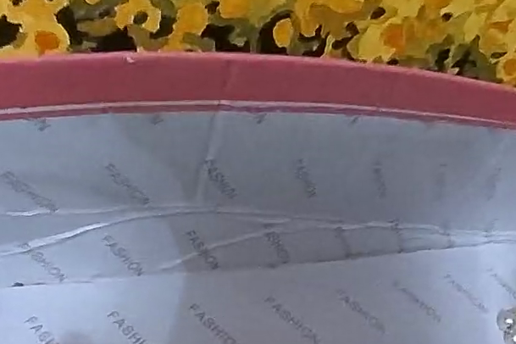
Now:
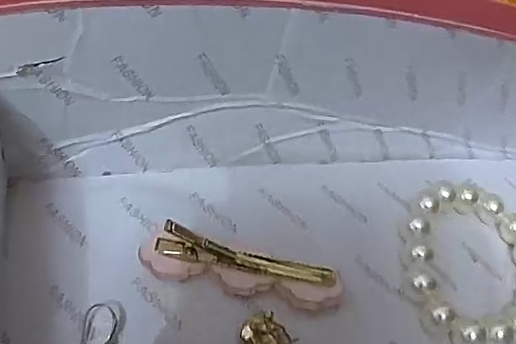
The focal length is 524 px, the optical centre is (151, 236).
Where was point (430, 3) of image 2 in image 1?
[399, 94]
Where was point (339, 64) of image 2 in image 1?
[286, 167]
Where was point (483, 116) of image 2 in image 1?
[465, 207]
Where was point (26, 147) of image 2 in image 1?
out of view
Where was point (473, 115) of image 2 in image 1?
[452, 206]
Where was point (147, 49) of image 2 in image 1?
[41, 164]
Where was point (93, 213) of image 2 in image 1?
out of view
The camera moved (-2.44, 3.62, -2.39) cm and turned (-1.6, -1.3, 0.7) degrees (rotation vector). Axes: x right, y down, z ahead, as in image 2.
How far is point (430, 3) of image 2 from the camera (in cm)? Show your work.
Match in image 1: (399, 94)
Lens distortion: too large to triangulate
Depth by eye ≈ 14.5 cm
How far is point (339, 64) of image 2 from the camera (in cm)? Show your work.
Match in image 1: (286, 167)
Lens distortion: too large to triangulate
Depth by eye ≈ 17.0 cm
